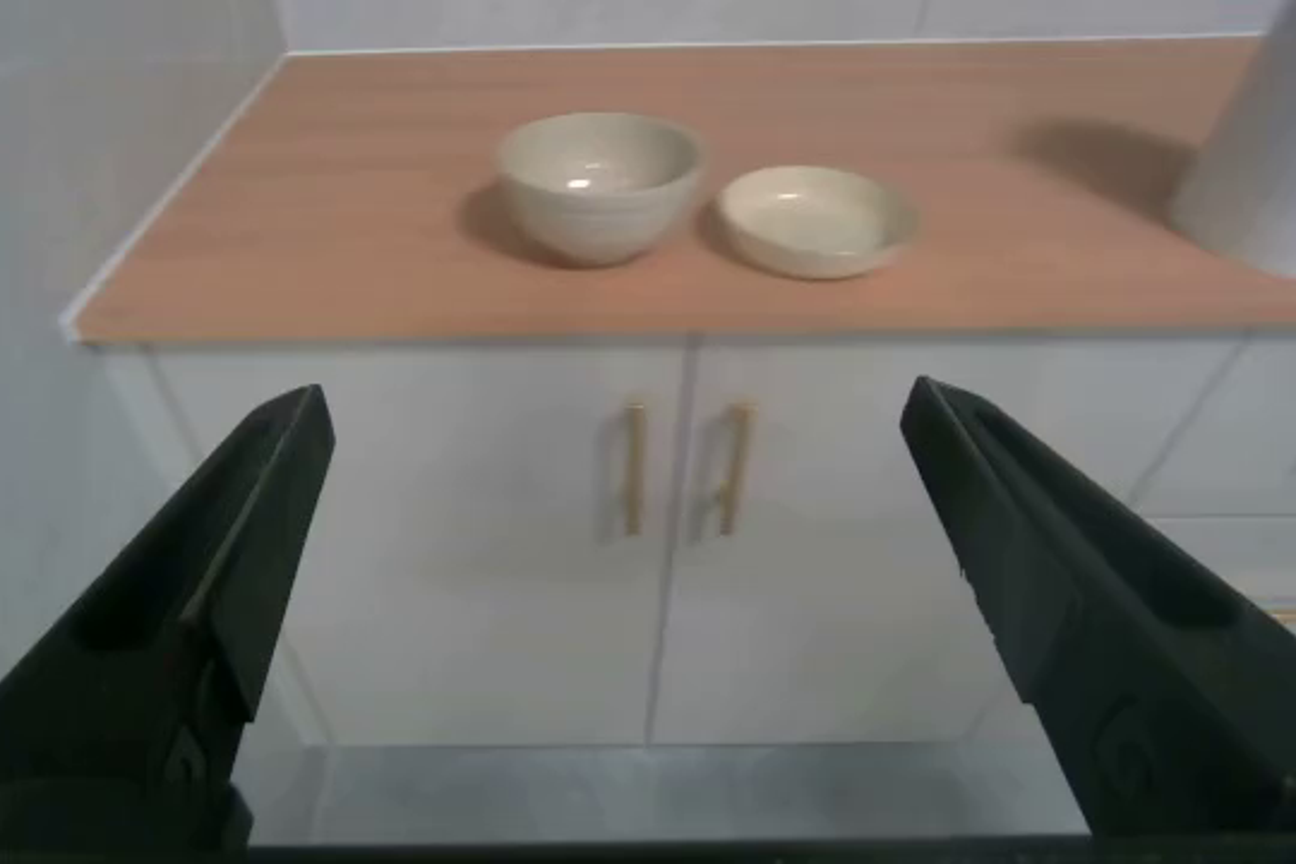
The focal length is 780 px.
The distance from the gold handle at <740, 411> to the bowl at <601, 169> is 205 mm.
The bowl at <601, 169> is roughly 119 mm across.
